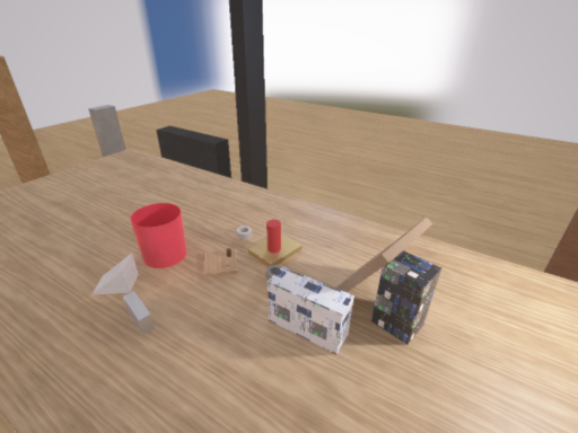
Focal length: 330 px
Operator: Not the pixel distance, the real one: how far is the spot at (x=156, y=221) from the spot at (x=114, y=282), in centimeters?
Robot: Approximately 16 cm
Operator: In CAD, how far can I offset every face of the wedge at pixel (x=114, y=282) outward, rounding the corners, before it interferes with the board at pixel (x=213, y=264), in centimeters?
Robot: Approximately 13 cm
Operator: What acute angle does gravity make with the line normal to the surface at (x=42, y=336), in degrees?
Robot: Approximately 0 deg
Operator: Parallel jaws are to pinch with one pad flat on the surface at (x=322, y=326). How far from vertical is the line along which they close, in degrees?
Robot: Approximately 90 deg
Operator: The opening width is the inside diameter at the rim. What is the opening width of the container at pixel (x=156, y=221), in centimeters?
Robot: Approximately 9 cm
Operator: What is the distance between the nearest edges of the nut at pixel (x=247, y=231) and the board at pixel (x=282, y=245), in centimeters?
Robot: Approximately 4 cm
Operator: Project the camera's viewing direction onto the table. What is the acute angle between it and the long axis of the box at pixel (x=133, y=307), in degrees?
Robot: Approximately 42 deg
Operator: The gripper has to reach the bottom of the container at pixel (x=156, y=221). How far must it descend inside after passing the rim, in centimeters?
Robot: Approximately 9 cm
